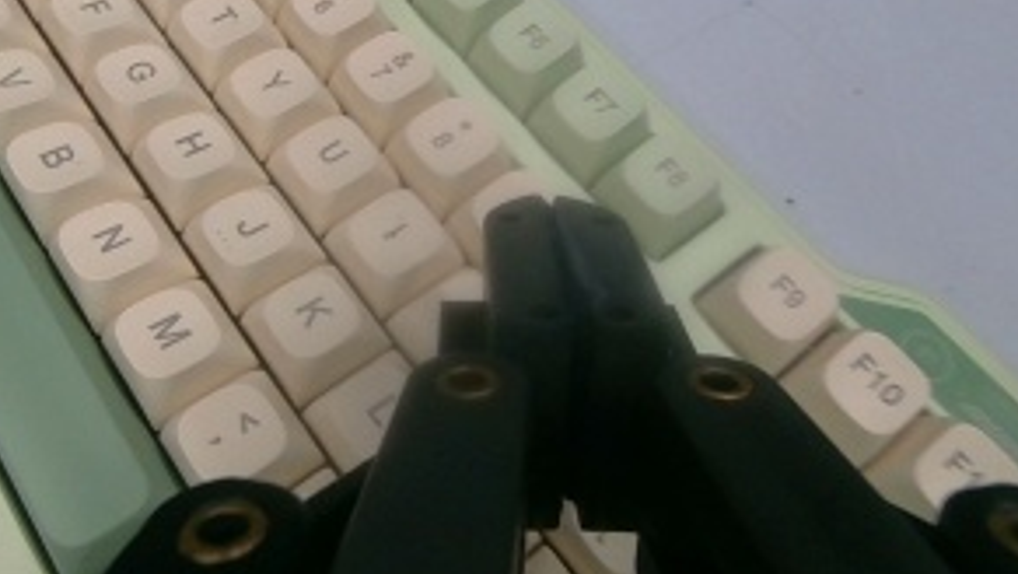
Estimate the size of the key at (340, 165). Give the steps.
Physical size ~ 1.7 cm
Opposite edges: (290, 199), (372, 144)
Size in the image = sqrt((372 - 290)**2 + (199 - 144)**2) = 99 px
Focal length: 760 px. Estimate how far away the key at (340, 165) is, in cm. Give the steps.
Distance from the camera = focal length * physical size / size in the image = 760 * 1.7 / 99 = 13.1 cm
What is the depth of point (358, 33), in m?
0.15
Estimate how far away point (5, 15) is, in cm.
13.8
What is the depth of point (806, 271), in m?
0.13
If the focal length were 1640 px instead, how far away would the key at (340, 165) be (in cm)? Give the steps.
Distance from the camera = focal length * physical size / size in the image = 1640 * 1.7 / 99 = 28.2 cm
